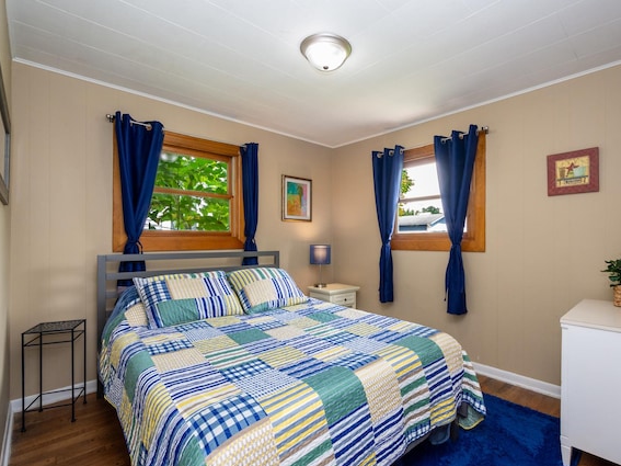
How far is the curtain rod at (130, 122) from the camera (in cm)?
274.8
